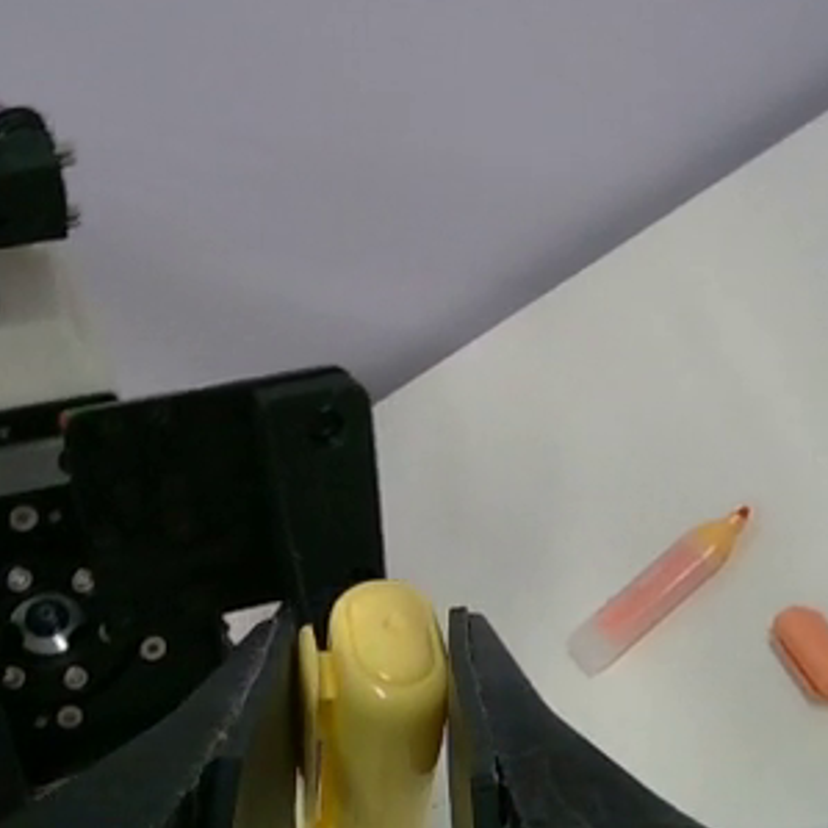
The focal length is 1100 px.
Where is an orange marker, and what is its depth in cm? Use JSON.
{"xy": [696, 558], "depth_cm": 49.5}
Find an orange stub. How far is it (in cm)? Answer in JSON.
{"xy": [818, 657], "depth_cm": 42.2}
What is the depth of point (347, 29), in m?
0.624
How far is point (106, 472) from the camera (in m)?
0.220
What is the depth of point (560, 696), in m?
0.508
